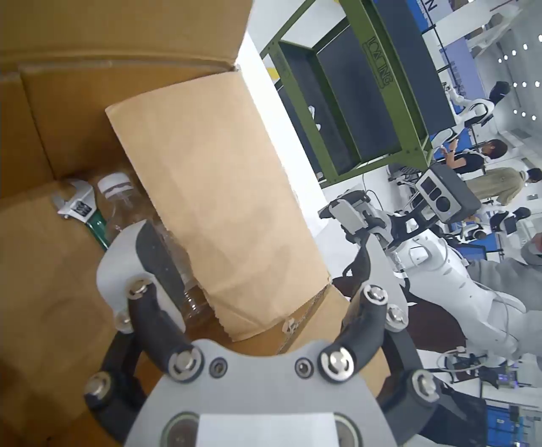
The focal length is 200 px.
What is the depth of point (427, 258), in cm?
35.4
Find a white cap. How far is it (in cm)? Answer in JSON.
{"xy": [117, 182], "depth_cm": 21.1}
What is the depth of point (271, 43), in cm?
81.6
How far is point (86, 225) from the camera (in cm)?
21.8
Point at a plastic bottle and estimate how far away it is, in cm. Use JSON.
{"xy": [130, 207], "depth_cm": 22.6}
